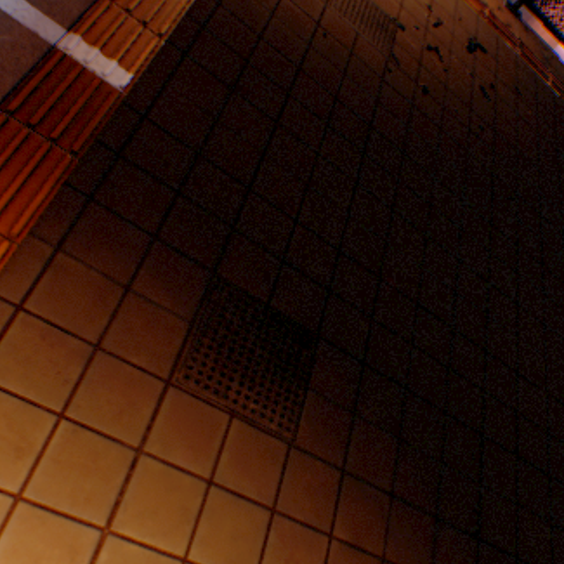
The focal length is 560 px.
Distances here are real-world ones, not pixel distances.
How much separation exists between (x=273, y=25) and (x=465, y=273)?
1.98 metres

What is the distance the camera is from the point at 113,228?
2346 mm

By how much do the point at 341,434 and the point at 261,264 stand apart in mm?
886

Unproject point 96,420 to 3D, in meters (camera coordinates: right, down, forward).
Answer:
(-0.64, 0.49, 1.91)

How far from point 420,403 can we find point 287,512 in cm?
105

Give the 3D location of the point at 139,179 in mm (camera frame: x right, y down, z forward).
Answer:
(-618, -429, 2546)

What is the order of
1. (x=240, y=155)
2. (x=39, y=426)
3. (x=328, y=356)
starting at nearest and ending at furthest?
(x=39, y=426) < (x=328, y=356) < (x=240, y=155)

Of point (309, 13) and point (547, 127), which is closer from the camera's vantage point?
point (309, 13)

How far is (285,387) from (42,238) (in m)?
1.13

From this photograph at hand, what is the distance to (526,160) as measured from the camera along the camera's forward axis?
5018 mm

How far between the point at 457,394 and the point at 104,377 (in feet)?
6.34

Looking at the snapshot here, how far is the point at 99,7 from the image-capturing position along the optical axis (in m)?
2.92

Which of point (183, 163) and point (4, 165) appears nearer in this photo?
point (4, 165)

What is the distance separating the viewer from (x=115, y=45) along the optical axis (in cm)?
286

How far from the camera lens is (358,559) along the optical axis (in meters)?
2.17

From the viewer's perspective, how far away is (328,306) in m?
2.80

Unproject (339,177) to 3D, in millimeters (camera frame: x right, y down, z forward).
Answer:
(342, -587, 3364)

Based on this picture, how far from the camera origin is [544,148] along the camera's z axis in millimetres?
5377

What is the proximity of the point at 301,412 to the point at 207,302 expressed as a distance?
0.63 meters

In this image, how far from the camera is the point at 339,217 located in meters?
3.19

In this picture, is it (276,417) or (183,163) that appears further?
(183,163)

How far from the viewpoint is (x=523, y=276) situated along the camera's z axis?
4.04 metres

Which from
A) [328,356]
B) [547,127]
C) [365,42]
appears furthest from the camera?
[547,127]
